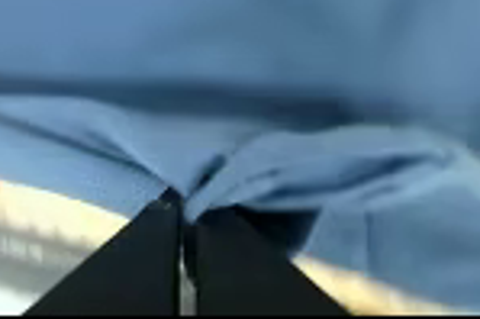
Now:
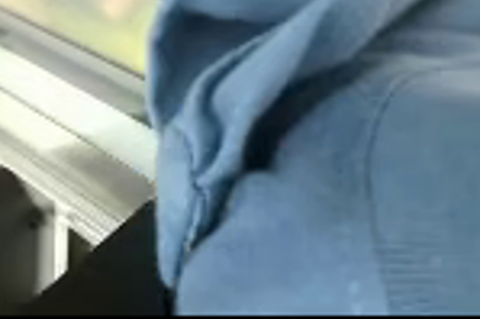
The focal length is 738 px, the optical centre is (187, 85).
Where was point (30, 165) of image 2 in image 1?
out of view
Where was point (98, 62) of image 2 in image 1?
out of view
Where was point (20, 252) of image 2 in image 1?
out of view
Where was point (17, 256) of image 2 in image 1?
out of view
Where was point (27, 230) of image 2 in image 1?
out of view
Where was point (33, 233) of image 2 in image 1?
out of view
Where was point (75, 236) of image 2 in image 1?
out of view
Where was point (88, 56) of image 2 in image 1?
out of view
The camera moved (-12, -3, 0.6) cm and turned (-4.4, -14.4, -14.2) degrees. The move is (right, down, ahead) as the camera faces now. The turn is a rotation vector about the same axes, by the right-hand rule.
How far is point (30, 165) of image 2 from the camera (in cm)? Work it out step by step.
Match in image 1: out of view, so can't triangulate
Depth ~ 66.5 cm
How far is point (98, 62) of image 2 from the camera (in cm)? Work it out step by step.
Match in image 1: out of view, so can't triangulate
Depth ~ 59.5 cm
